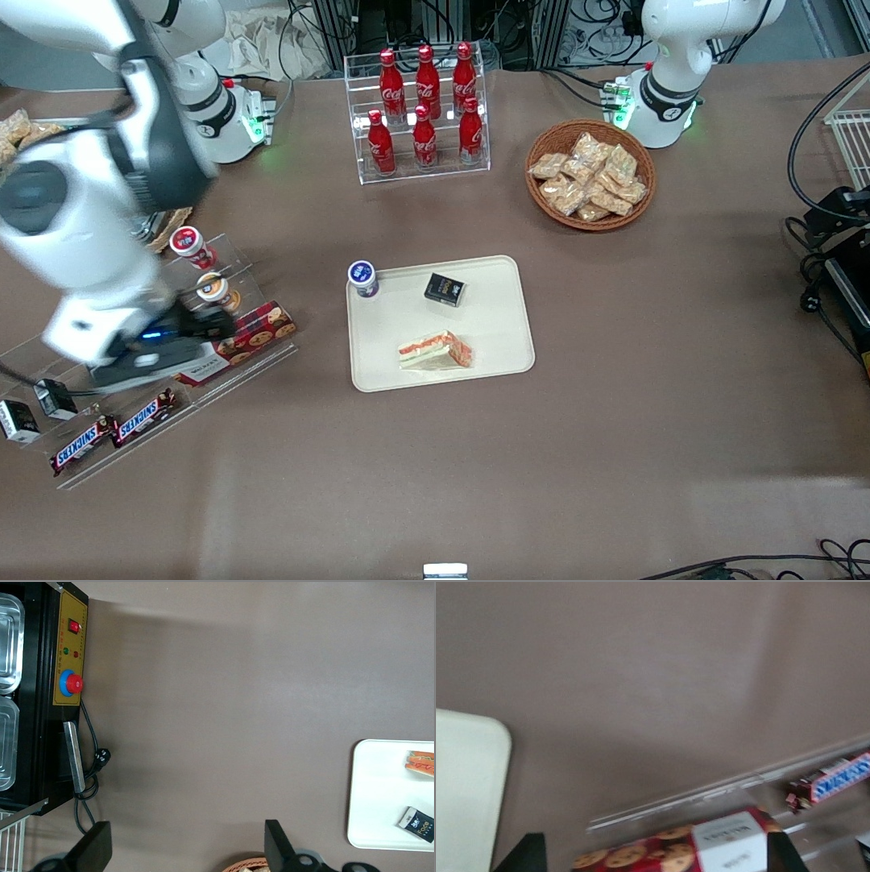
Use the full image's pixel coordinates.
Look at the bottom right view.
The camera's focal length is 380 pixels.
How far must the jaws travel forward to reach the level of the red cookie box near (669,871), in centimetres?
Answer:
21.8 centimetres
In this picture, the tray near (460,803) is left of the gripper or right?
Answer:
left
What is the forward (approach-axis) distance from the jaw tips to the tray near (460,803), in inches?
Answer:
12.1 inches
